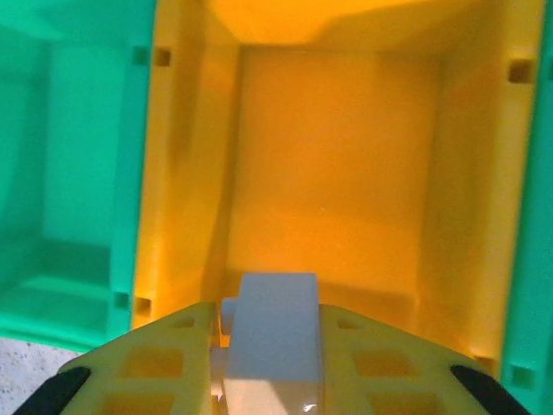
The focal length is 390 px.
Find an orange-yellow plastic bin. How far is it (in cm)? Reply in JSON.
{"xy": [341, 97], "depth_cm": 19.3}
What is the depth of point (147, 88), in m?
0.134
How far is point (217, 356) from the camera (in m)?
0.072
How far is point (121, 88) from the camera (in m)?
0.219
